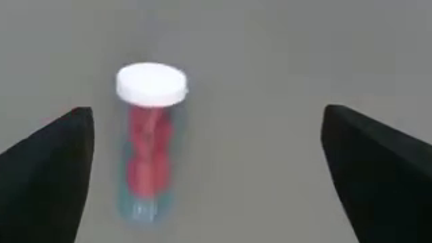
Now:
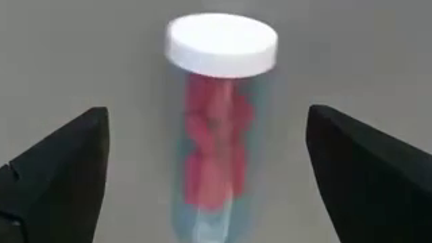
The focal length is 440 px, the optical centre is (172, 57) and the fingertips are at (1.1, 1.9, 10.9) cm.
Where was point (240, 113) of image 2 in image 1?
[163, 131]
